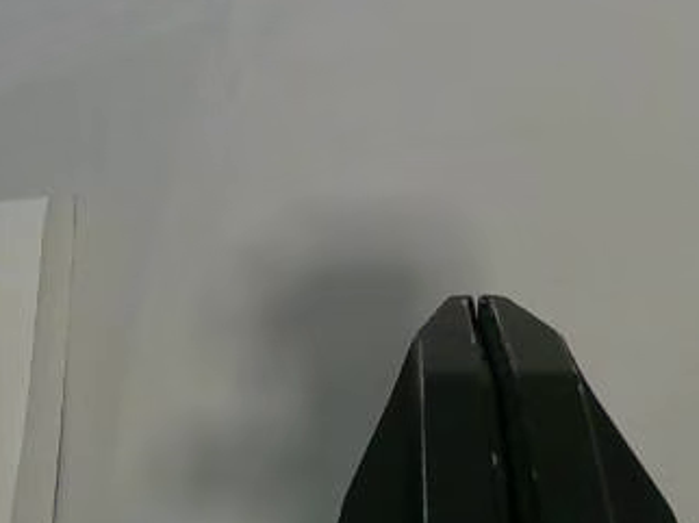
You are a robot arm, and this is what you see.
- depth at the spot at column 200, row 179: 31 centimeters
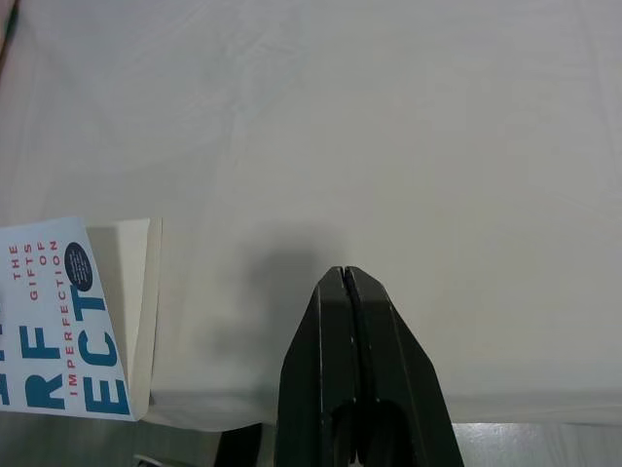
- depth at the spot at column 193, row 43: 36 centimeters
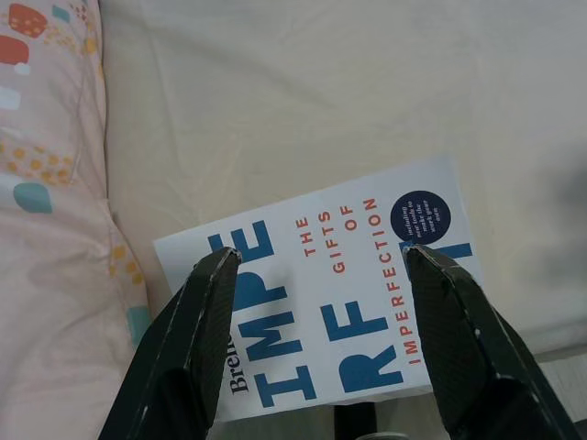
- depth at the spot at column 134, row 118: 35 centimeters
